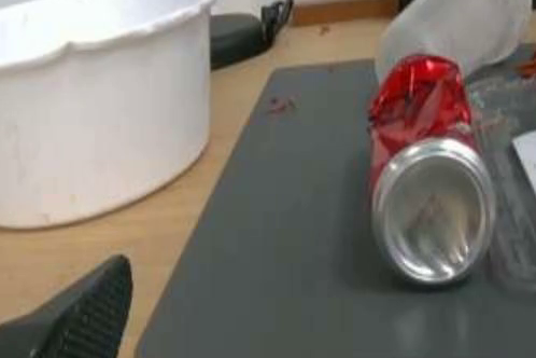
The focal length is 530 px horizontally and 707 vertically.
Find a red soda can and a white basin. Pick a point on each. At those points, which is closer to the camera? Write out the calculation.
Red soda can: at (429, 175), depth ≈ 23.2 cm
White basin: at (59, 94), depth ≈ 31.2 cm
Comparison: 23.2 < 31.2
Answer: red soda can
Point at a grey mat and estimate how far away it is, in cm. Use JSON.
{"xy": [291, 247], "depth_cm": 29.4}
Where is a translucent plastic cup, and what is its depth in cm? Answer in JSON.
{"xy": [463, 2], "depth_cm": 44.1}
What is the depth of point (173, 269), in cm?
29.3
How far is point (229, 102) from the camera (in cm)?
52.3
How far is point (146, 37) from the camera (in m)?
0.327
